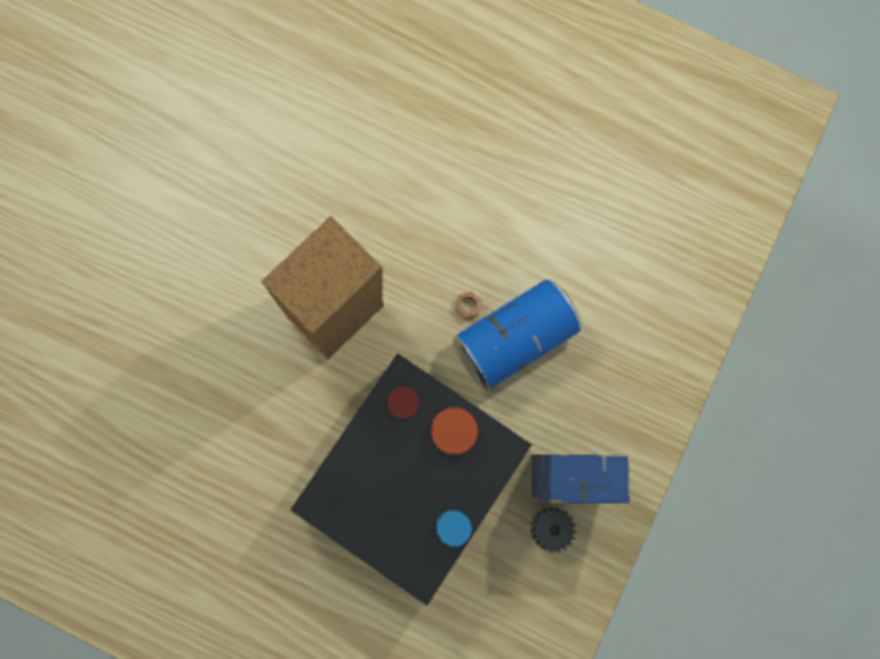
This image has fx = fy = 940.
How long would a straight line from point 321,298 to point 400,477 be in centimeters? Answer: 22
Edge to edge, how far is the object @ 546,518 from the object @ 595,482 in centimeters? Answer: 1
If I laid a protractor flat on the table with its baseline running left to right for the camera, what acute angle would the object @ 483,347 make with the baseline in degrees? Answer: 32
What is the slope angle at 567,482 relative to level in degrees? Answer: 0
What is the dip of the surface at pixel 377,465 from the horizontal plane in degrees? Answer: 0
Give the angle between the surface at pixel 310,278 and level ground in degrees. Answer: 0
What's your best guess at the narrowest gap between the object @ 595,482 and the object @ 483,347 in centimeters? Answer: 8
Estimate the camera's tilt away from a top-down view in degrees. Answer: 8
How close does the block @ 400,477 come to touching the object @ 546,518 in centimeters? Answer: 5
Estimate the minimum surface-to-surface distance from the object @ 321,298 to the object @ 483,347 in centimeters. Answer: 8
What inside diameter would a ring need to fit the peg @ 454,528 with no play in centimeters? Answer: 3
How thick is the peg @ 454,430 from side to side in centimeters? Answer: 4
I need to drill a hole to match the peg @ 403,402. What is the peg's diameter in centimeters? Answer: 3
